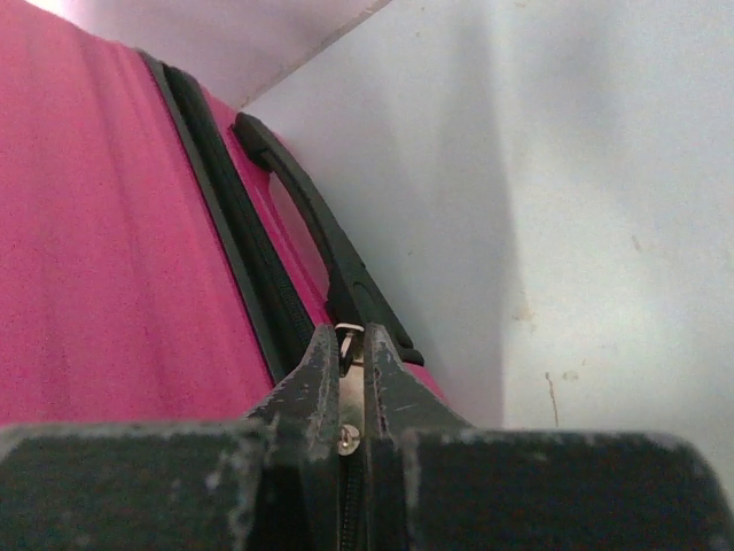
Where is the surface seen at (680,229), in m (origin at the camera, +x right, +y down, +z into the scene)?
(0.141, -0.021, 0.222)

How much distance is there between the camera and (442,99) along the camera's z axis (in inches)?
13.02

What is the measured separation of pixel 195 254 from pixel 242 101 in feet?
1.090

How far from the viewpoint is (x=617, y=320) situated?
0.754 ft

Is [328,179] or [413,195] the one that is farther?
[328,179]

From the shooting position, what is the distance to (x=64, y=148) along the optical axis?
209 mm

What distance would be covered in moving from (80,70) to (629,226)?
0.287m

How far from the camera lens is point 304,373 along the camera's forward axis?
10.2 centimetres

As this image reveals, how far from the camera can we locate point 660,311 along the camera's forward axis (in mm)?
220

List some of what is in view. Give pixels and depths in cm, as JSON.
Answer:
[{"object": "handle", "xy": [323, 230], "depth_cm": 27.4}]

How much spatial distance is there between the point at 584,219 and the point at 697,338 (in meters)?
0.075

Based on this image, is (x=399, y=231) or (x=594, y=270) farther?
(x=399, y=231)

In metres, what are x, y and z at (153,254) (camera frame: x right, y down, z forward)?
(-0.090, -0.009, 0.204)

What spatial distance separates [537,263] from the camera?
0.261 m

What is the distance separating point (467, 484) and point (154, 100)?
302 millimetres

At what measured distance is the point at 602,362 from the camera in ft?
0.754

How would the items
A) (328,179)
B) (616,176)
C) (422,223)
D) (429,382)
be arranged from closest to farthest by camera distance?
(616,176), (429,382), (422,223), (328,179)

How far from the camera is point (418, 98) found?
346mm
